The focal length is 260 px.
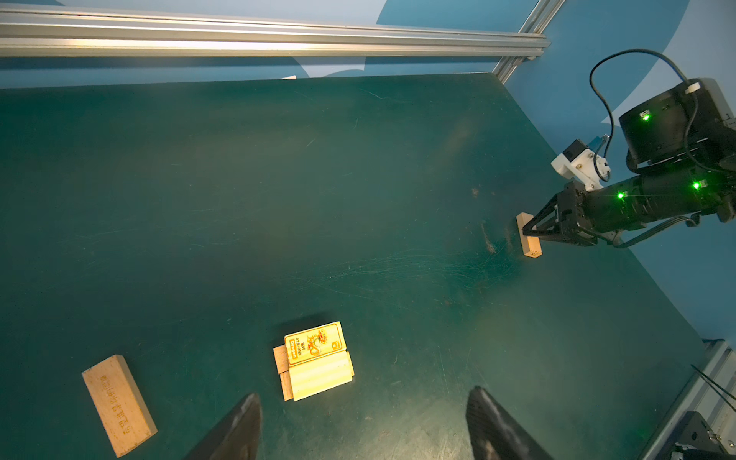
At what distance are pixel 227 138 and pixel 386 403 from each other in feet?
1.272

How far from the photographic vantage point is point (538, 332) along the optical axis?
388mm

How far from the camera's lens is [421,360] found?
1.054ft

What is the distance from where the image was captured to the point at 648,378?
16.42 inches

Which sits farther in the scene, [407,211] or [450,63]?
[450,63]

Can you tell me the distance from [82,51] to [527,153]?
0.722m

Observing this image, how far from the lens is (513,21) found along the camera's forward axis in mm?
557

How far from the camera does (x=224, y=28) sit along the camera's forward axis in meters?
0.330

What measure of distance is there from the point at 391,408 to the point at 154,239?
321 mm

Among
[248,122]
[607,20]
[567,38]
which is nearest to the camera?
[248,122]

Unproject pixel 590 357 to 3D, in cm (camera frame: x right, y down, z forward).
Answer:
(35.5, 14.6, 39.8)

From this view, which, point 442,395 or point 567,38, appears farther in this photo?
point 567,38

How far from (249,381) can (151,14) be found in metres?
0.406

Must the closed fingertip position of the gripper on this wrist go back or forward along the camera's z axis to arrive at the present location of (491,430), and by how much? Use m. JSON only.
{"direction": "back", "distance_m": 0.019}

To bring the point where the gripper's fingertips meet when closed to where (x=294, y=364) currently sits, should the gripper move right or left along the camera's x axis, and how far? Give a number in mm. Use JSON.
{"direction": "left", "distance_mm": 66}

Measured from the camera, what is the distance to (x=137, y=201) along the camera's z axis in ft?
0.982

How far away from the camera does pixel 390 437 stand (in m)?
0.279

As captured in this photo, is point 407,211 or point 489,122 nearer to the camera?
point 407,211

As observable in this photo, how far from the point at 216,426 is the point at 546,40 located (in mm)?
876

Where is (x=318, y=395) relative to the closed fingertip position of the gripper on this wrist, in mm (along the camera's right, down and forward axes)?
(-46, 88, 181)

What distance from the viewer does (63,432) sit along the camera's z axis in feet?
0.705

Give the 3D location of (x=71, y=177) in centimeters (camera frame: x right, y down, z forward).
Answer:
(-32.7, -8.4, 29.1)

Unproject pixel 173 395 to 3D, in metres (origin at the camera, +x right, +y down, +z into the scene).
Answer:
(-0.179, 0.123, 0.243)

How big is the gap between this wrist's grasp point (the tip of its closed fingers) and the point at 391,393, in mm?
227

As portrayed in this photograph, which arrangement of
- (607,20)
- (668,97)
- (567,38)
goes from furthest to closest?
(567,38) > (607,20) > (668,97)

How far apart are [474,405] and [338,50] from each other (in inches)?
18.82

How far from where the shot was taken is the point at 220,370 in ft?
0.853
